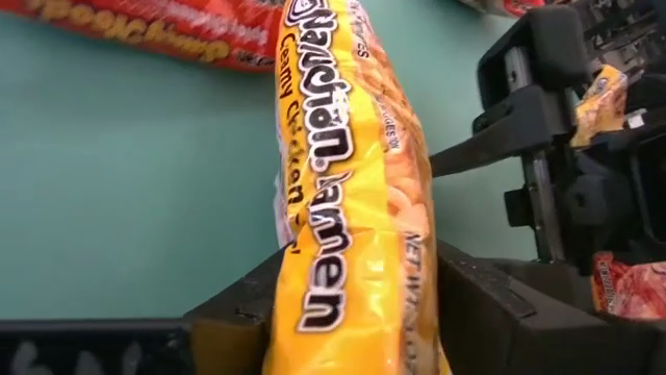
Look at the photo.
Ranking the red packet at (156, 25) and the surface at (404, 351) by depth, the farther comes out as the red packet at (156, 25).
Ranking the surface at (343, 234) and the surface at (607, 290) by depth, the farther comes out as the surface at (607, 290).
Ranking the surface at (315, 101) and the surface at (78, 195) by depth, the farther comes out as the surface at (78, 195).
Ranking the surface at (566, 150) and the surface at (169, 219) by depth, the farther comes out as the surface at (566, 150).
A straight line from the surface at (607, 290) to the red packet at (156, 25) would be 32.1 cm long.
